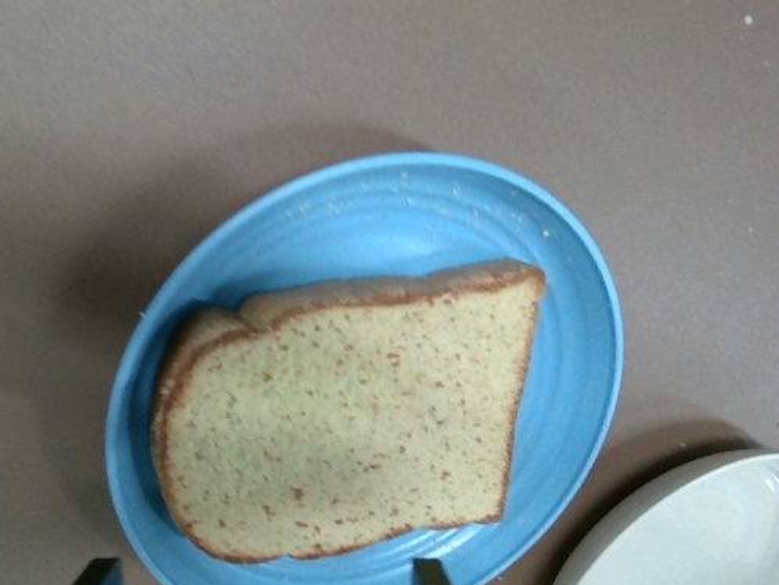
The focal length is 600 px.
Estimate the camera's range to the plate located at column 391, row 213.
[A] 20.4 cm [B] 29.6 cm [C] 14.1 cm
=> A
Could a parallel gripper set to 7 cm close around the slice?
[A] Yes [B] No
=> B
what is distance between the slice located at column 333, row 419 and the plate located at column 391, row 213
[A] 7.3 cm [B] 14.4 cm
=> A
